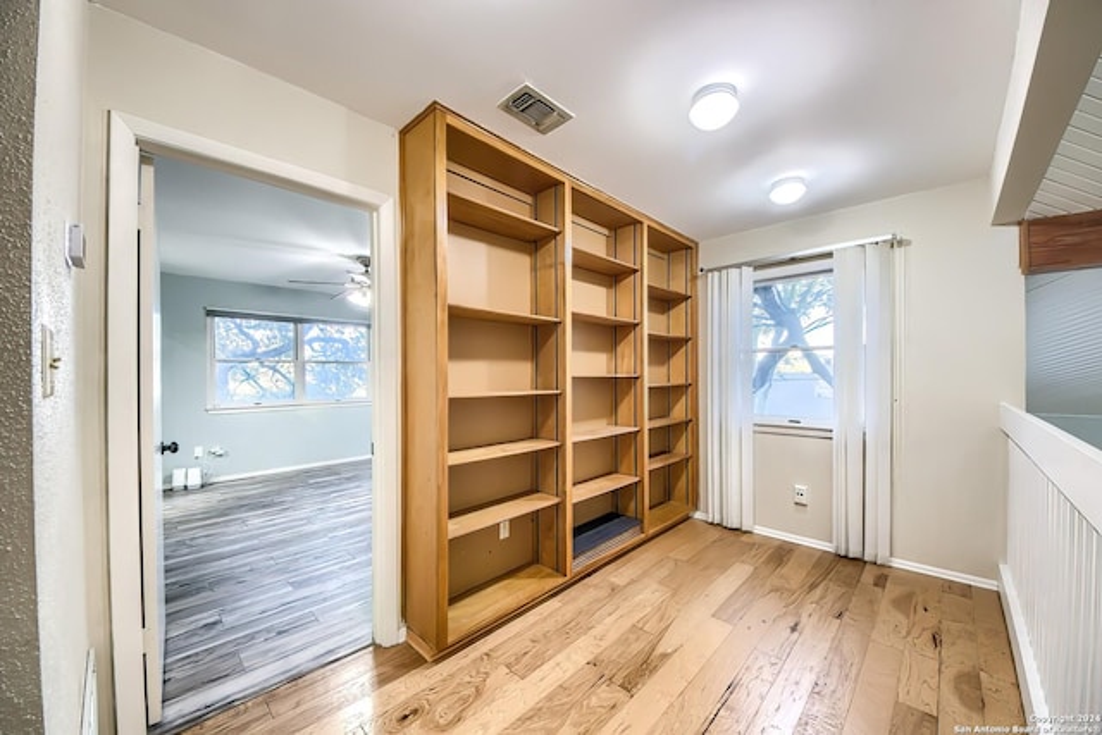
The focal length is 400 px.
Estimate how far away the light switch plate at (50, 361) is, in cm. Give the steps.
Edge pixels: (47, 324), (47, 398)
True span ≈ 11.1 cm
Span in pixels = 398 − 324 = 74 px
Distance from the camera = focal length × true span ÷ span in pixels = 400 × 11.1 ÷ 74 = 60.0 cm
